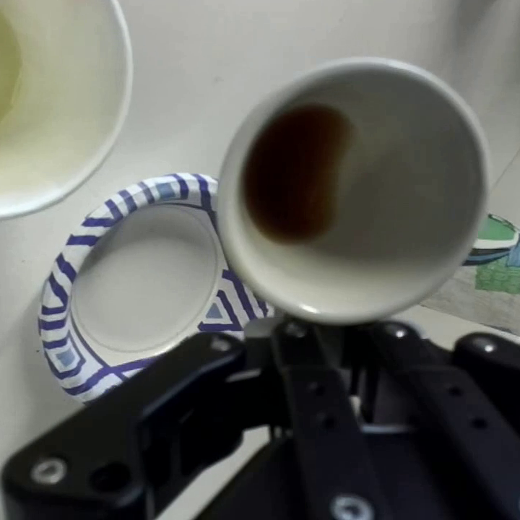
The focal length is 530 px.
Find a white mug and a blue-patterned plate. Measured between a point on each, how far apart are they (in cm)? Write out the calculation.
White mug: pixel (393, 167), depth ≈ 14.7 cm
Blue-patterned plate: pixel (144, 281), depth ≈ 33.0 cm
Difference in the image plane ≈ 10.2 cm
Depth difference = 33.0 − 14.7 = 18.3 cm
Distance = √(difference in the image plane² + depth difference²) = √(10.2² + 18.3²) = 21.0 cm
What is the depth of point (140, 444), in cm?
9.4
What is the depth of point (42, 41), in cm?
20.1
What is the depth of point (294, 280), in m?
0.15
